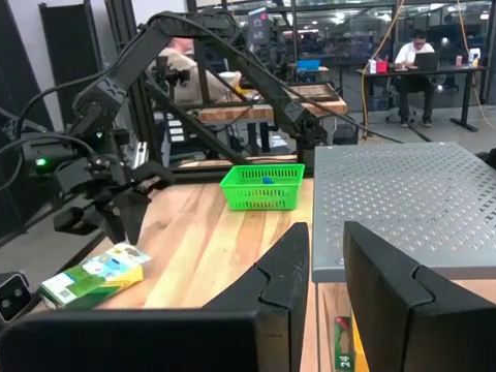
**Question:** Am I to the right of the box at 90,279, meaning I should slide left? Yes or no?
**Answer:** yes

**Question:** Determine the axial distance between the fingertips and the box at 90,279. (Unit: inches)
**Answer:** ~10.0 inches

